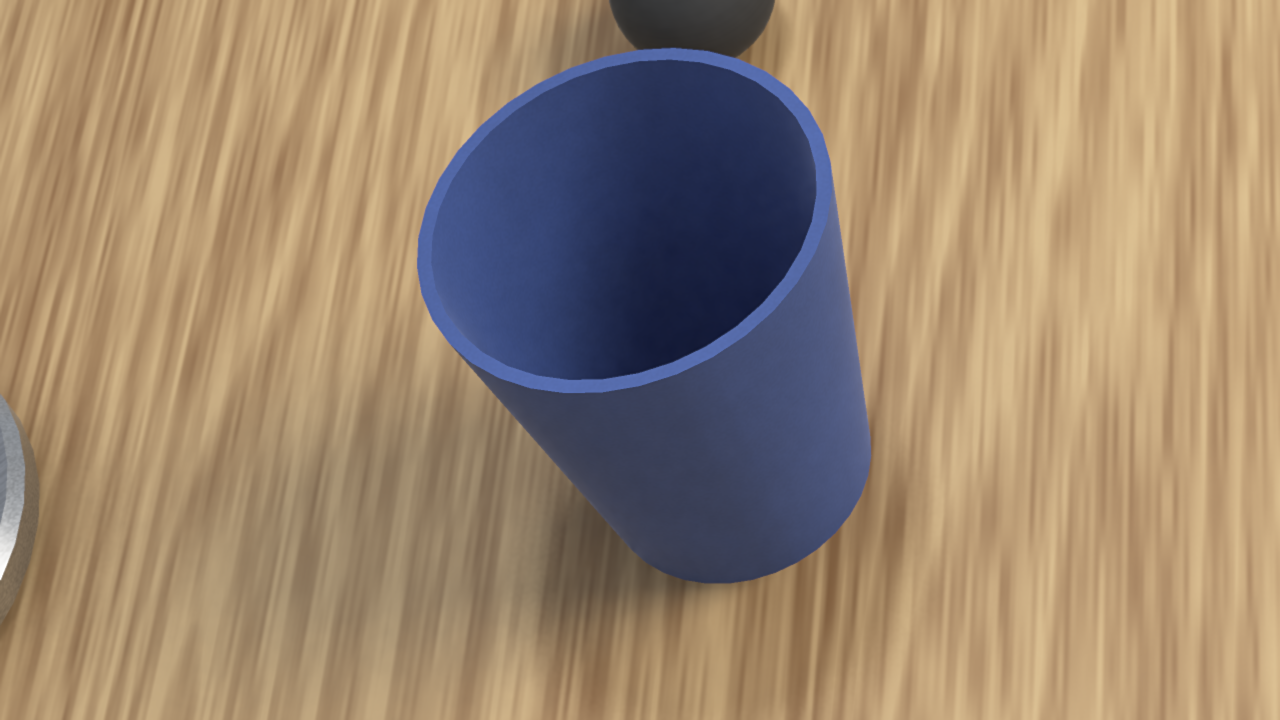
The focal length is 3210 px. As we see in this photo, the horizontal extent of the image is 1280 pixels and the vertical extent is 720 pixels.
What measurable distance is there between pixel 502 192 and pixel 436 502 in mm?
89

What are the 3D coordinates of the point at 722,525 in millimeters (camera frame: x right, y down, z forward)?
(17, 34, 654)

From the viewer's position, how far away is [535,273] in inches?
26.35

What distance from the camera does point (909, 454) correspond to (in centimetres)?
68.5

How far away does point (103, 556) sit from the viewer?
731 millimetres

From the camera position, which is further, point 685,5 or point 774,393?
point 685,5

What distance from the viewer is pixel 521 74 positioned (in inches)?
30.77

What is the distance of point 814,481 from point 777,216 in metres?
0.06

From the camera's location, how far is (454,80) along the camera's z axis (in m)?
0.79

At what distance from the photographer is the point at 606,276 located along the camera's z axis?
0.68 meters

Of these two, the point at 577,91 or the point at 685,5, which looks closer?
the point at 577,91

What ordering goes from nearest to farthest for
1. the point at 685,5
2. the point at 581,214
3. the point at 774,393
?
1. the point at 774,393
2. the point at 581,214
3. the point at 685,5

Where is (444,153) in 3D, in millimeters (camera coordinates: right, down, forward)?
(-47, -50, 774)

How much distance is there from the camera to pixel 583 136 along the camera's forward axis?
0.66 metres

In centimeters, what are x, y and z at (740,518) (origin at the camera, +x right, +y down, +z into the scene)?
(2.0, 3.2, 65.3)

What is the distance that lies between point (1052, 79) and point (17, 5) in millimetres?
284

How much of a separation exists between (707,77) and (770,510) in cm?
8.9

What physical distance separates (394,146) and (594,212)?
0.393ft

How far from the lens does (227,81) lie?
2.654 ft

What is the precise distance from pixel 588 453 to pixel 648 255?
70mm

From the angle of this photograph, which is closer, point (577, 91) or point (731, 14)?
point (577, 91)

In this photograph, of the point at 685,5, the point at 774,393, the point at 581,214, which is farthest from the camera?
the point at 685,5

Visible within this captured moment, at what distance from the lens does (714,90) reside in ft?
2.12
